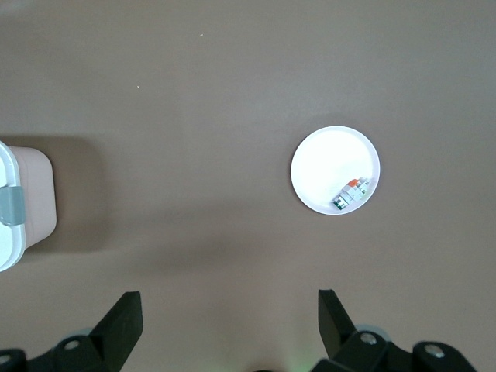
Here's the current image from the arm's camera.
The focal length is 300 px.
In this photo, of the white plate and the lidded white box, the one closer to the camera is the lidded white box.
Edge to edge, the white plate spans 18.7 centimetres.
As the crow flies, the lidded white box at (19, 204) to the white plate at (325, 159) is 56.8 centimetres.
